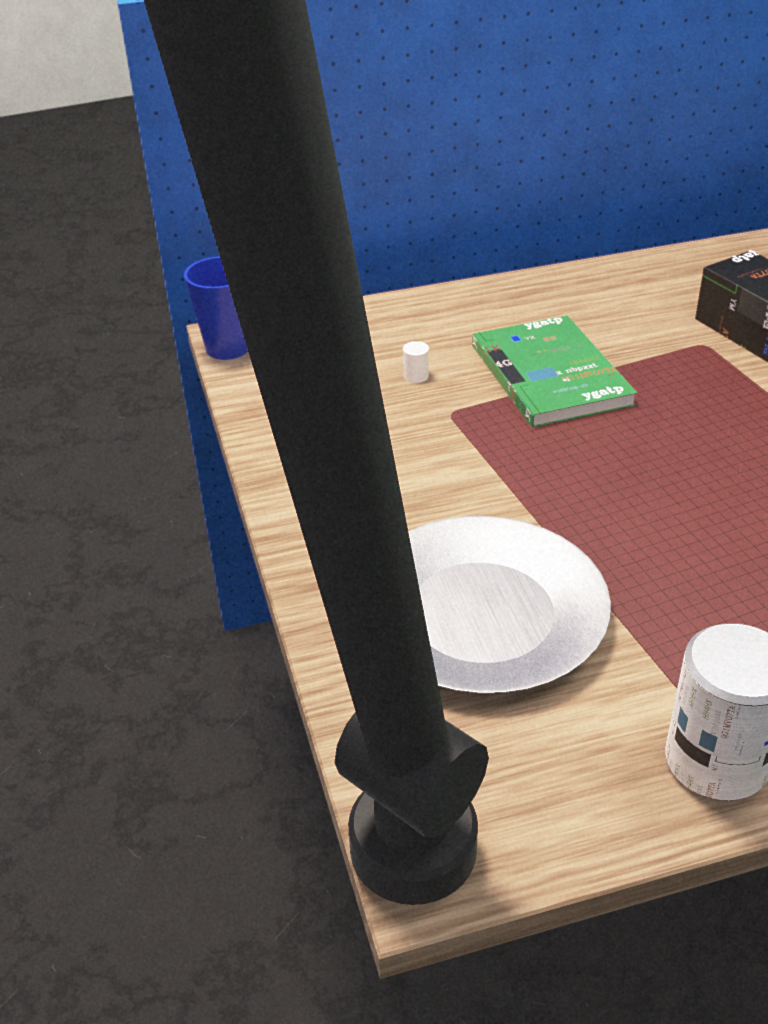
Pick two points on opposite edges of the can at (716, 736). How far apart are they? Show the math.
Real size: about 12.5 cm
Edges: (716, 625), (716, 799)
Size in the image = 799 - 625 = 174 px
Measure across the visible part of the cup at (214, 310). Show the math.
Real size: about 11.3 cm
Edges: (200, 260), (229, 359)
Size in the image = sqrt((229 - 200)^2 + (359 - 260)^2) = 103 px
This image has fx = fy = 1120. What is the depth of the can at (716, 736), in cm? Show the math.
Distance from the camera = focal length * real size / size in the image = 1120 * 12.5 / 174 = 80.5 cm
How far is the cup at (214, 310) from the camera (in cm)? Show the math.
Distance from the camera = focal length * real size / size in the image = 1120 * 11.3 / 103 = 122.9 cm
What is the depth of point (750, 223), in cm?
160.5
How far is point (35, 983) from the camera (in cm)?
135.5
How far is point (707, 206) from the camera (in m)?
1.566
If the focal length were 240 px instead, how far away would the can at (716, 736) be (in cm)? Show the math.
Distance from the camera = focal length * real size / size in the image = 240 * 12.5 / 174 = 17.2 cm
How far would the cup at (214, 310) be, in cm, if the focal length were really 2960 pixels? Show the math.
Distance from the camera = focal length * real size / size in the image = 2960 * 11.3 / 103 = 324.7 cm
